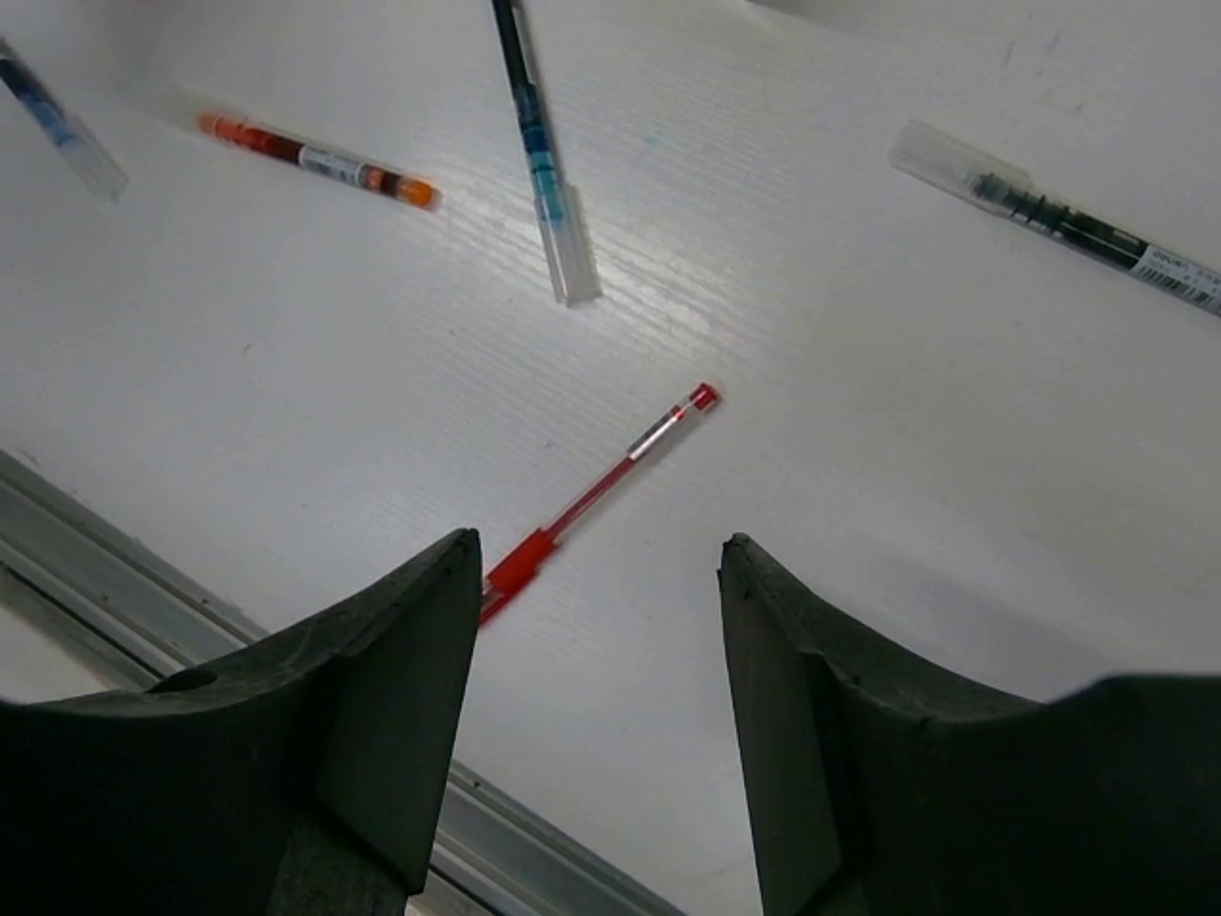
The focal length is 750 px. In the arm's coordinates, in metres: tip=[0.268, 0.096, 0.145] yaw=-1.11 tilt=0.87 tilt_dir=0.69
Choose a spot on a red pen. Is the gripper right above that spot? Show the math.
Red pen: pixel (516, 571)
Where the gripper would land: (708, 495)
Error right in the image ≈ -0.074 m
Error up in the image ≈ -0.032 m
Image right, in the arm's axes = (cos(yaw), sin(yaw)) = (cos(-1.11), sin(-1.11)) = (0.445, -0.896)
Image up, in the arm's axes = (-sin(yaw), cos(yaw)) = (0.896, 0.445)
Move = error right × image right + error up × image up = -0.074 × (0.445, -0.896) + (-0.032) × (0.896, 0.445) = (-0.062, 0.052) m
New position = tip + move = (0.268, 0.096) + (-0.062, 0.052) = (0.206, 0.148) m
Length of the move = √((-0.062)² + 0.052²) = 0.081 m
Lined up (within 0.02 m)? 0.081 ≥ 0.02, so no
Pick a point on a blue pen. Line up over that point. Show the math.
Blue pen: pixel (65, 132)
Where the gripper would land: (708, 495)
Error right in the image ≈ -0.299 m
Error up in the image ≈ 0.161 m
Image right, in the arm's axes = (cos(yaw), sin(yaw)) = (cos(-1.11), sin(-1.11)) = (0.445, -0.896)
Image up, in the arm's axes = (-sin(yaw), cos(yaw)) = (0.896, 0.445)
Move = error right × image right + error up × image up = -0.299 × (0.445, -0.896) + 0.161 × (0.896, 0.445) = (0.011, 0.340) m
New position = tip + move = (0.268, 0.096) + (0.011, 0.340) = (0.279, 0.436) m
Length of the move = √(0.011² + 0.340²) = 0.340 m
Lined up before the move (within 0.02 m)? 0.340 ≥ 0.02, so no
